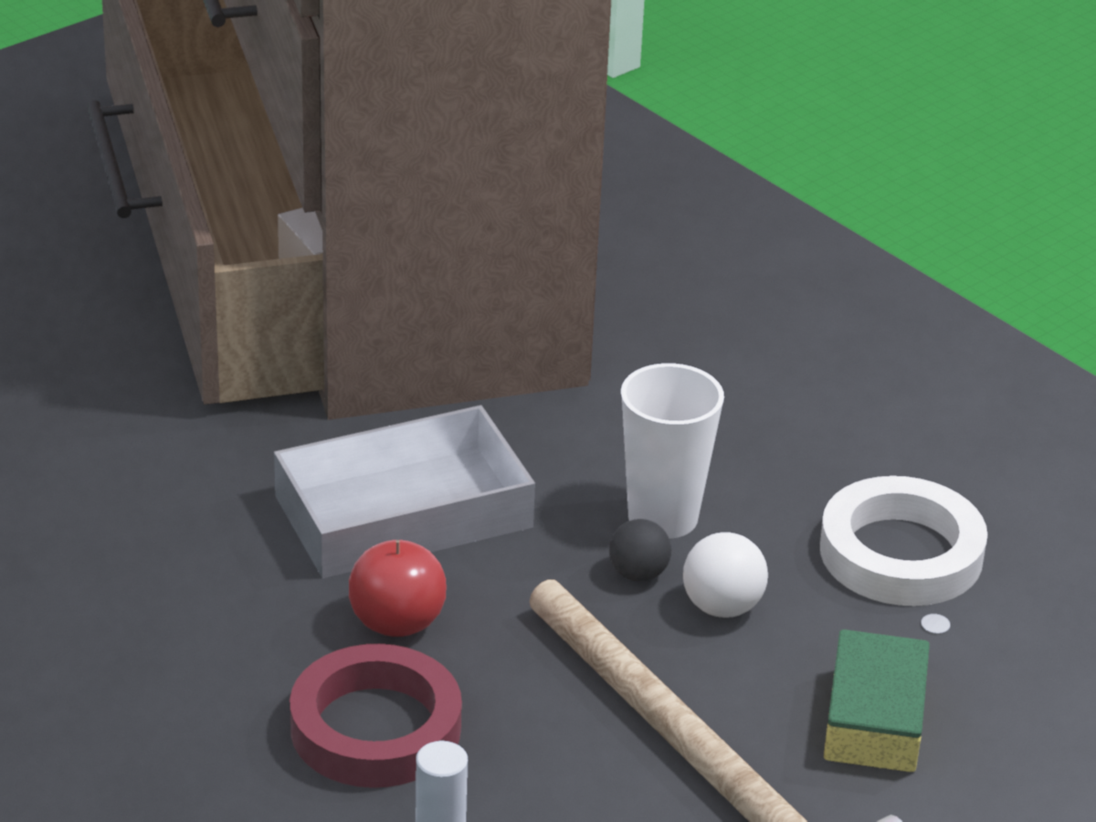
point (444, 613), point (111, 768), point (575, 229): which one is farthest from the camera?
point (575, 229)

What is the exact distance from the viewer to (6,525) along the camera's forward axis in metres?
1.983

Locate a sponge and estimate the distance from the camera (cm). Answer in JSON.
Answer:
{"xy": [877, 700], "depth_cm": 181.6}

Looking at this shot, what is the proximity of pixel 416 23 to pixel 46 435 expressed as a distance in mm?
419

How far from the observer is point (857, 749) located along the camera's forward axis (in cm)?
181.0

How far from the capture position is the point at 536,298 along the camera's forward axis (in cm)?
208.2

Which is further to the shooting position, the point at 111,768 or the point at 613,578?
the point at 613,578

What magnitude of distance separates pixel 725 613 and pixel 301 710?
0.979ft

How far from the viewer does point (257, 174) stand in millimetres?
2336

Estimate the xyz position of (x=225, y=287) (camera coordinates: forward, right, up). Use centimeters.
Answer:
(202.9, -22.9, 8.8)

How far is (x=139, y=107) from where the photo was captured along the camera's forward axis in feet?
7.343

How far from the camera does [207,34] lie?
2.444m

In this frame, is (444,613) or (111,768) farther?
(444,613)

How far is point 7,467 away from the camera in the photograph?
80.19 inches

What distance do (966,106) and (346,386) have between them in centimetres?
240.4

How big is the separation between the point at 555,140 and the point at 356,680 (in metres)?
0.416

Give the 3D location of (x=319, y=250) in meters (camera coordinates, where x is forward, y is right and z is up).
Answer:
(2.134, -0.171, 0.120)

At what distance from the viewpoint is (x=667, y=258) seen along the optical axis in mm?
2287
